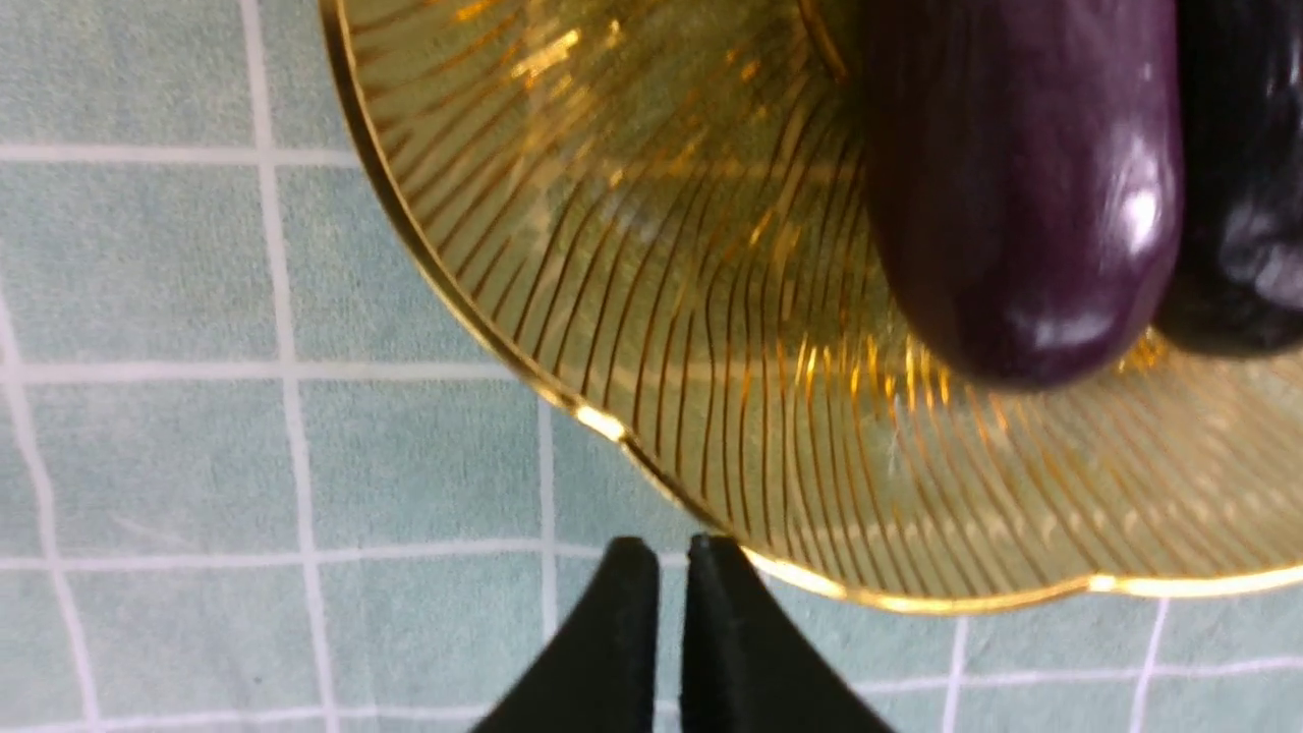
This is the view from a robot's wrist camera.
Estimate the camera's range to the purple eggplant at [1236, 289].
14.6 cm.
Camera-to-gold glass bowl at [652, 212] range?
16.4 cm.
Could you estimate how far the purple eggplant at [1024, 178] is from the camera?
12.9 cm.
